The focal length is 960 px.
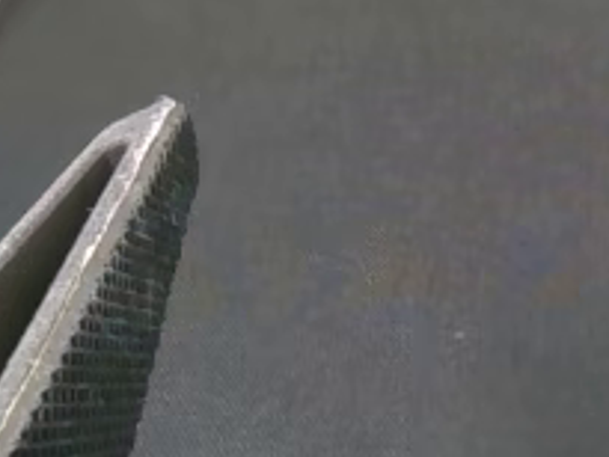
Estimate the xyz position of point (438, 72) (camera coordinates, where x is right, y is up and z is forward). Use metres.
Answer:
(0.060, 0.069, 0.420)

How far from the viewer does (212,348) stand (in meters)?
0.359

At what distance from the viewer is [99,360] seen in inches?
3.84

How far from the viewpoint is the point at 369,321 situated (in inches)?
13.82

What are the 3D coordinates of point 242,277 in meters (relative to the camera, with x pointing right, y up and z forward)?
(-0.022, -0.018, 0.374)

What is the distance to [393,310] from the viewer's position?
352mm

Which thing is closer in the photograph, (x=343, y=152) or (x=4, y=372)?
(x=4, y=372)

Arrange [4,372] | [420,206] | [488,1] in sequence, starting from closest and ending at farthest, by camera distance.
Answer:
[4,372], [420,206], [488,1]

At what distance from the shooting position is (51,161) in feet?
1.419

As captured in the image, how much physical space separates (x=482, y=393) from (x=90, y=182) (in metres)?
0.236

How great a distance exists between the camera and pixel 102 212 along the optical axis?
0.346 ft

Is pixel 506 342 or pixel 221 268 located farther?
pixel 221 268

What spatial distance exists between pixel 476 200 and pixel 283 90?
108 mm

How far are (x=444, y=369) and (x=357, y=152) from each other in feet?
0.355

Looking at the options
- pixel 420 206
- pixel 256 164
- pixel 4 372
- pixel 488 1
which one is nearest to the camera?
pixel 4 372

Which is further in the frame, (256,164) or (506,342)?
(256,164)

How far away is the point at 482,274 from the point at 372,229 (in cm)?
4.8

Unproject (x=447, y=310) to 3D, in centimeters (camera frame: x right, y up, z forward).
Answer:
(5.3, -3.0, 34.7)

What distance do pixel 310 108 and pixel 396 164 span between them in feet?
0.172

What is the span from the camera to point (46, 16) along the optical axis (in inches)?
19.59

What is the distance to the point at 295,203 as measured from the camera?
0.392m

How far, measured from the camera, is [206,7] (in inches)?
18.84

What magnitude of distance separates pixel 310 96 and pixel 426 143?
0.060m
